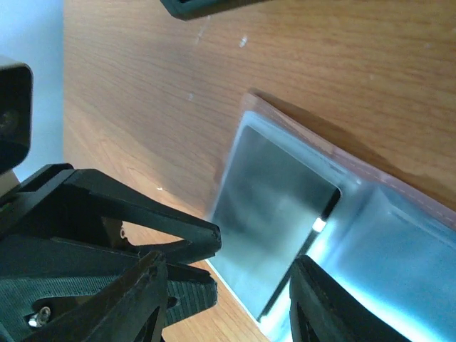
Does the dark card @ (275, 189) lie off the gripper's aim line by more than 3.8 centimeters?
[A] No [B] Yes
A
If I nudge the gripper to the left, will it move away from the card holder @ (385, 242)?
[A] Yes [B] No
A
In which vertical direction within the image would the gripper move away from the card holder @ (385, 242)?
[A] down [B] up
A
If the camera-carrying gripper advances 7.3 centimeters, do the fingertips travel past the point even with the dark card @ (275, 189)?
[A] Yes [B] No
A
